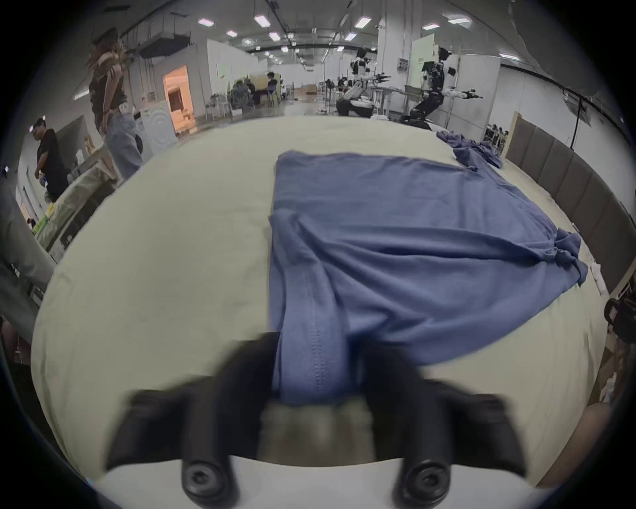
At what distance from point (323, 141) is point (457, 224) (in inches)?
13.24

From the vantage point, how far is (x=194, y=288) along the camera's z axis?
0.447 feet

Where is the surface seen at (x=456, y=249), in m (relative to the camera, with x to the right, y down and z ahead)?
(0.128, -0.006, 0.143)

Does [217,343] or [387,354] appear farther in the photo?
[217,343]

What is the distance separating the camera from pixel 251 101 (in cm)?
454.3

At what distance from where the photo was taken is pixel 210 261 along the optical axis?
0.510 ft

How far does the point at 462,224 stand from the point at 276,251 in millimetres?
219

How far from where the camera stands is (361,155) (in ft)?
0.993

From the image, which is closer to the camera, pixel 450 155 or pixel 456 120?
pixel 450 155

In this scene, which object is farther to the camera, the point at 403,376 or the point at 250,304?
the point at 250,304

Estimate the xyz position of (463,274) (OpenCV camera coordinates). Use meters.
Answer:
(0.131, 0.017, 0.136)

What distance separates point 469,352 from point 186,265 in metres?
0.253

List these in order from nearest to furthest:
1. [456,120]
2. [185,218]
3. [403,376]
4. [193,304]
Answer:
[403,376], [193,304], [185,218], [456,120]

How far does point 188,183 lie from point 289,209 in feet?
0.760

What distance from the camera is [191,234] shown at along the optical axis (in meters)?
0.180

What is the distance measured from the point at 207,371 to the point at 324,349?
0.081 meters

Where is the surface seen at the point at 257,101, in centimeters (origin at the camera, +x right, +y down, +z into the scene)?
(-203.9, -515.9, 472.1)

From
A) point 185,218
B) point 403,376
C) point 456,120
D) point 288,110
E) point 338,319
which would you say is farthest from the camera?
point 288,110

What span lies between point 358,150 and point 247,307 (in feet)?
1.196

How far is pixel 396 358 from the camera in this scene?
7.4 centimetres

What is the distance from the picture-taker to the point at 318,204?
0.203 m

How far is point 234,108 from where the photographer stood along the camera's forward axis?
426.0 centimetres

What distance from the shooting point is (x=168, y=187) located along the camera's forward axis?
274 mm
